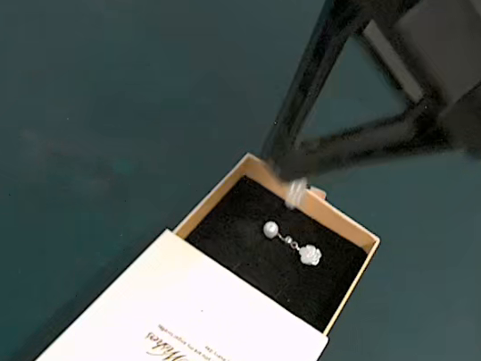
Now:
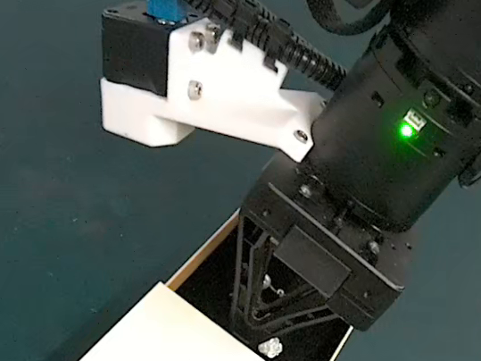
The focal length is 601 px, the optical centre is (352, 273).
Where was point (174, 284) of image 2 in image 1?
[182, 232]
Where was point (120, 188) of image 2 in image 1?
[121, 146]
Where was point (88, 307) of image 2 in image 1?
[96, 261]
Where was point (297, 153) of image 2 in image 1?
moved
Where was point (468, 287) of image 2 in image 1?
[475, 235]
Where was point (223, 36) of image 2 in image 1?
moved
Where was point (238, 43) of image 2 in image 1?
moved
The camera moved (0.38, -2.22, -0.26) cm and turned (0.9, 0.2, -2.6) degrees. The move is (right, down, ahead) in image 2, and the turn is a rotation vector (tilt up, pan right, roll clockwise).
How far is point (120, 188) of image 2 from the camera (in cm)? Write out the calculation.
Match in image 1: (121, 146)
Lens distortion: small, but non-square pixels can throw off triangulation
Depth by eye ≈ 34.4 cm
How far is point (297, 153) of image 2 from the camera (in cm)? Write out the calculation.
Match in image 1: it moved, so can't triangulate
Depth by eye ≈ 22.6 cm
